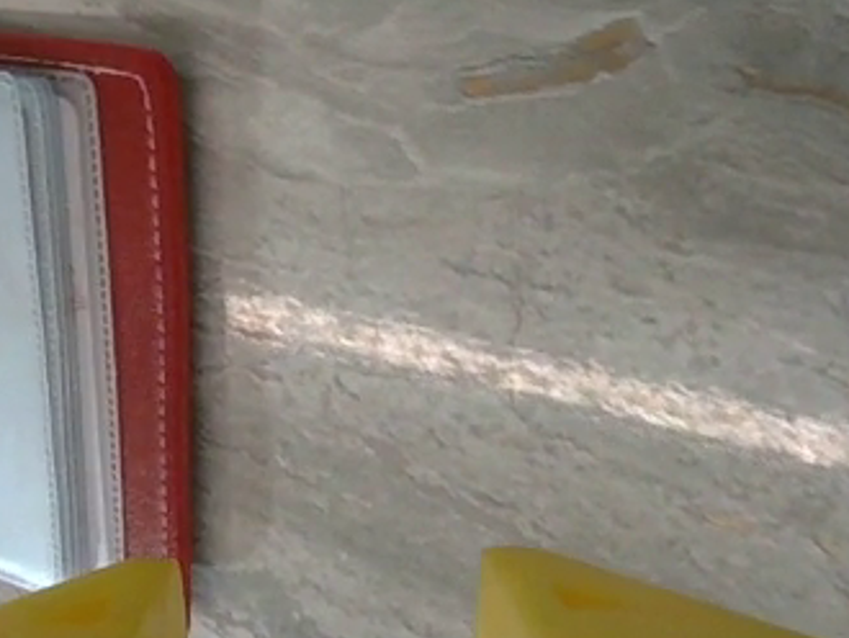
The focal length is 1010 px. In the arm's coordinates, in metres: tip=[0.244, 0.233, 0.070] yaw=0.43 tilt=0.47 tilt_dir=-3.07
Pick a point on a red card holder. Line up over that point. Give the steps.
Red card holder: at (137, 88)
Where the gripper would land: (499, 365)
Offset right in the image ≈ -0.052 m
Offset up in the image ≈ 0.038 m
Image right, in the arm's axes = (cos(yaw), sin(yaw)) = (cos(0.43), sin(0.43)) = (0.909, 0.417)
Image up, in the arm's axes = (-sin(yaw), cos(yaw)) = (-0.417, 0.909)
Move = offset right · image right + offset up · image up = -0.052 · (0.909, 0.417) + 0.038 · (-0.417, 0.909) = (-0.063, 0.013) m
Goal = tip + move = (0.244, 0.233) + (-0.063, 0.013) = (0.181, 0.246) m
Length of the move = √((-0.063)² + 0.013²) = 0.064 m
Lined up before the move (within 0.02 m)? 0.064 ≥ 0.02, so no
